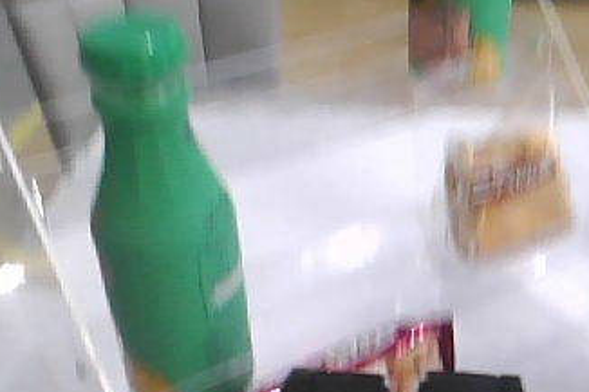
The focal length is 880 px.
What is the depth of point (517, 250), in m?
0.551
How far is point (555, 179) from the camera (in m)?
0.541
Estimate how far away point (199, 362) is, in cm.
43.3
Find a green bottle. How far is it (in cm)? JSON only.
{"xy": [165, 237], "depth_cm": 39.2}
